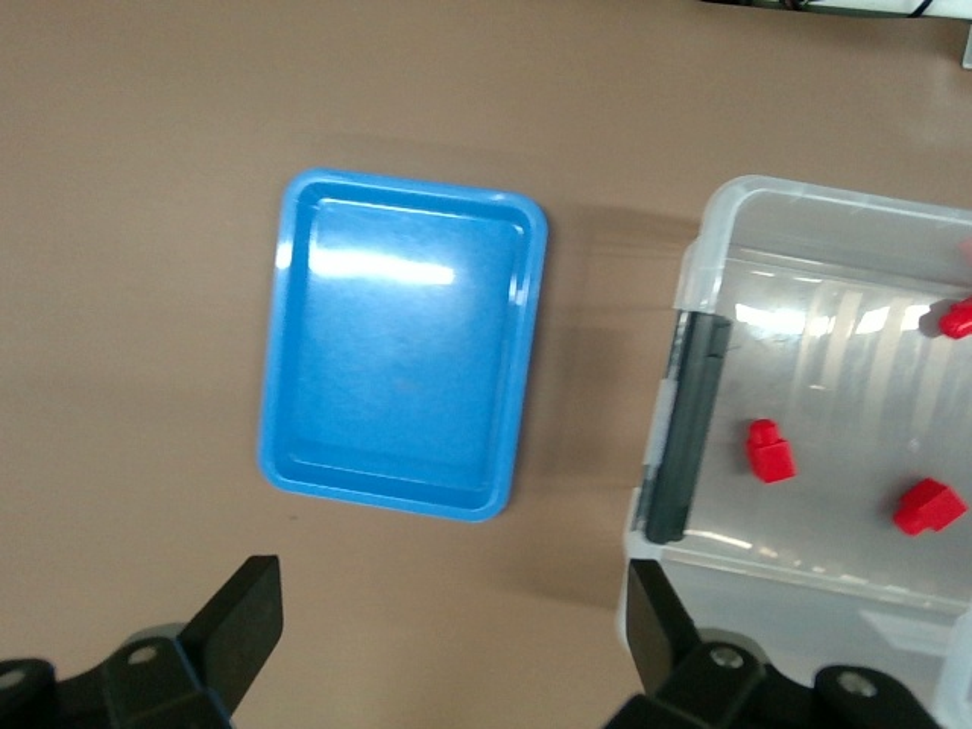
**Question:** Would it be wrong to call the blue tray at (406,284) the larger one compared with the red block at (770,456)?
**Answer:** no

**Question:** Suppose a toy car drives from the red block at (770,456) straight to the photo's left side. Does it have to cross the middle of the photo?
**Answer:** yes

